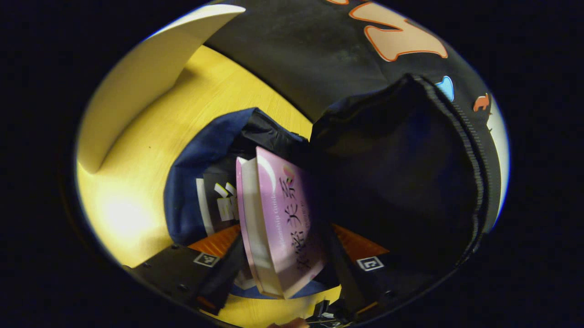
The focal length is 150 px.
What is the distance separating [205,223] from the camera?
135 mm

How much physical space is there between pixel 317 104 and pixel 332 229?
0.39m

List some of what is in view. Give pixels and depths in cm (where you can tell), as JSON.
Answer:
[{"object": "pink book", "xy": [278, 228]}, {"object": "pale board", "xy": [136, 78]}, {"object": "blue schoolbag", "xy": [200, 182], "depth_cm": 14.7}, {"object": "yellow wooden table", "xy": [136, 182]}]

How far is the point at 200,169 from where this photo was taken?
0.15 meters

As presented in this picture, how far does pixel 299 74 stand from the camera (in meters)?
0.30

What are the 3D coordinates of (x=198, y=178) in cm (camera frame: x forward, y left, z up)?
(14.8, 11.2, -1.6)

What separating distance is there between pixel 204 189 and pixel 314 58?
363 millimetres

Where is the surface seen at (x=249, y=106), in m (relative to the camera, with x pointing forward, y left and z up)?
(0.282, 0.094, 0.150)

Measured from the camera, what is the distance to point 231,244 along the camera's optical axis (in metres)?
0.09

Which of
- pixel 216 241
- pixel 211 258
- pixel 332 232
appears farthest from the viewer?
pixel 332 232

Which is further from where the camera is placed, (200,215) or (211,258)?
(200,215)

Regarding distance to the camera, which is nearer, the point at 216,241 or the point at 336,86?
the point at 216,241

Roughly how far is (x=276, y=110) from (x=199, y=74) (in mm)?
223

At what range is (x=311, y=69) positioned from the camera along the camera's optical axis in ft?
0.91

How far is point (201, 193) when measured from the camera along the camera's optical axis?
0.14 metres

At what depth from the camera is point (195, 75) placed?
0.585 ft

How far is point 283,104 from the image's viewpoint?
15.19 inches
